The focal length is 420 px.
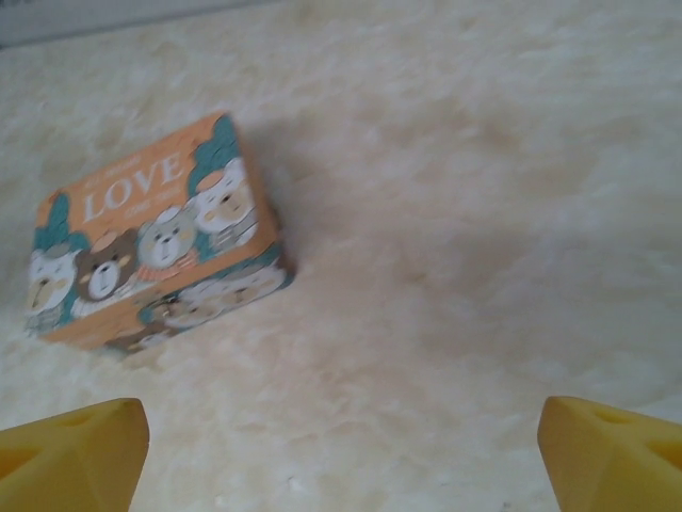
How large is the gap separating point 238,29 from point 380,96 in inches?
9.25

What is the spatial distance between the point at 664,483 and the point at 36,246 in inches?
14.69

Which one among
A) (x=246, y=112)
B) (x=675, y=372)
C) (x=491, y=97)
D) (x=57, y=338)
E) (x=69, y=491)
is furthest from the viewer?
(x=246, y=112)

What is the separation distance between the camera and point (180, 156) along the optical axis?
0.308m

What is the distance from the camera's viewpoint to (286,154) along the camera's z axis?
1.248 ft

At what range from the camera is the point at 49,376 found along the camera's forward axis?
13.61 inches

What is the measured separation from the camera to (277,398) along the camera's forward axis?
0.281 metres

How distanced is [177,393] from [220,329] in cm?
5.4

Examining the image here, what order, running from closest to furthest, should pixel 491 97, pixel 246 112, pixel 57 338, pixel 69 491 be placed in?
pixel 69 491 → pixel 57 338 → pixel 491 97 → pixel 246 112

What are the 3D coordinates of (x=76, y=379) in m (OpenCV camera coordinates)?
(-0.215, 0.096, 0.336)

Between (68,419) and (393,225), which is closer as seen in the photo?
(68,419)

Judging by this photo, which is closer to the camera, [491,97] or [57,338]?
[57,338]

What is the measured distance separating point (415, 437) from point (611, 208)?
195mm

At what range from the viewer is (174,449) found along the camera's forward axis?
0.939 ft

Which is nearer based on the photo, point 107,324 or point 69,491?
point 69,491

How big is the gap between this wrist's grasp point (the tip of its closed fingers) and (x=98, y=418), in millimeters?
49

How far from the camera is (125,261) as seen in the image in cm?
27.6

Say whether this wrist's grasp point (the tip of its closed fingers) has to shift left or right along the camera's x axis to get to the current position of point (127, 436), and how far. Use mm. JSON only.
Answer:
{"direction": "left", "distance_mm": 45}

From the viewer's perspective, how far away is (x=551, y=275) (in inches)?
10.47

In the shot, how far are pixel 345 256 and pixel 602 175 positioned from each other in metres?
0.187

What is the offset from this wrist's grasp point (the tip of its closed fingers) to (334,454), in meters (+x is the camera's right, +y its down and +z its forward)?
(-0.005, 0.084, 0.162)

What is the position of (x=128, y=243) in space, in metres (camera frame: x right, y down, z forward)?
(-0.144, -0.011, 0.283)

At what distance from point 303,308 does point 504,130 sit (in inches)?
8.14

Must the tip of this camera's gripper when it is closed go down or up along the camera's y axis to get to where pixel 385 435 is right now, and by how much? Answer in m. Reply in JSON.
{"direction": "down", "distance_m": 0.070}

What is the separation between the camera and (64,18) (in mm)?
627

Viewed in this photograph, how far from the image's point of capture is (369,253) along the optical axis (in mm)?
311

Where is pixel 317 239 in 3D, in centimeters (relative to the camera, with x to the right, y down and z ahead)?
(-1.9, -1.6, 33.0)
